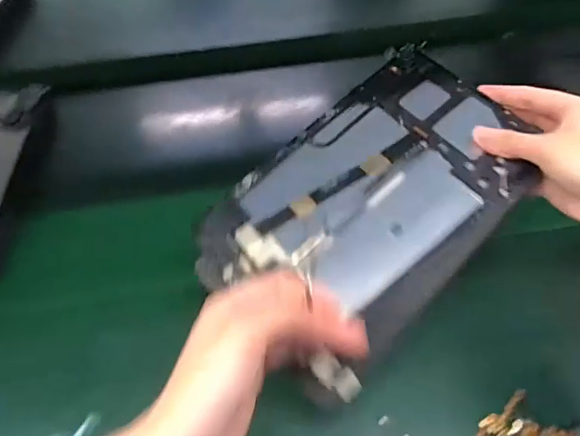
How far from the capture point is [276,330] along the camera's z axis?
0.25 metres

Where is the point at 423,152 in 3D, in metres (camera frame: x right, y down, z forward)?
(0.101, -0.049, 0.374)

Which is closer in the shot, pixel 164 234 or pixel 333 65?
pixel 164 234

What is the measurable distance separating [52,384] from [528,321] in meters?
0.43

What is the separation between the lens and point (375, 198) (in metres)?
0.37

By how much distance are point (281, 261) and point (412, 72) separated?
0.19 meters

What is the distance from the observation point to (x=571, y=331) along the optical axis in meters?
0.44

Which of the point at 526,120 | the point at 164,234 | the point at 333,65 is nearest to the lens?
the point at 526,120

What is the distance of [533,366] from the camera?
447mm

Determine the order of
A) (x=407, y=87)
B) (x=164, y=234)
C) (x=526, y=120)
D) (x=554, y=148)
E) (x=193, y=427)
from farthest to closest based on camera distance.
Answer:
(x=164, y=234), (x=407, y=87), (x=526, y=120), (x=554, y=148), (x=193, y=427)

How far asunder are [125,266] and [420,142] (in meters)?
0.32

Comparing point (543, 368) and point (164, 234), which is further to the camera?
point (164, 234)

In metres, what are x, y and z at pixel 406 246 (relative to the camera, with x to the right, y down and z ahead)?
(0.082, 0.020, 0.349)

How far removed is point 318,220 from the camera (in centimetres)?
37.9

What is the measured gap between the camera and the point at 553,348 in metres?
0.44

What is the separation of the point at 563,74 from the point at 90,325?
1.942 feet

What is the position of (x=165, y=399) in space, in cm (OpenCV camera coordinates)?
(-5.8, 8.5, 23.1)

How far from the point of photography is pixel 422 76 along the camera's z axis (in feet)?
1.33

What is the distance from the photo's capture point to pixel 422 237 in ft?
1.14

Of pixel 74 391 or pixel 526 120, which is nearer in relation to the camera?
pixel 526 120

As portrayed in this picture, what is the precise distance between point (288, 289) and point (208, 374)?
0.235ft

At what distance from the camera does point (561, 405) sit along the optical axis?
0.43m

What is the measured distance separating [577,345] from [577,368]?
0.02m
